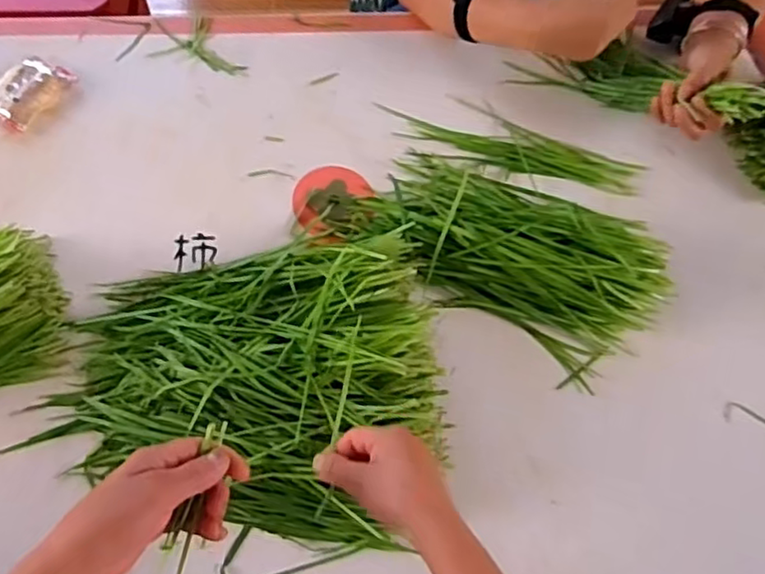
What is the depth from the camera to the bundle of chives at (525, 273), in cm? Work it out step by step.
Opposite edges: (399, 163), (640, 330)
True span parallel to the image plane ~ 31.9 cm
Span in pixels = sqrt((640 - 399)**2 + (330 - 163)**2) = 293 px
Focal length ~ 640 px
Depth = focal length * true span / span in pixels = 640 * 31.9 / 293 = 69.7 cm
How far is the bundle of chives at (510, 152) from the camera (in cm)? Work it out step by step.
Opposite edges: (374, 104), (633, 190)
True span parallel to the image plane ~ 32.8 cm
Span in pixels = sqrt((633 - 374)**2 + (190 - 104)**2) = 273 px
Depth = focal length * true span / span in pixels = 640 * 32.8 / 273 = 76.9 cm
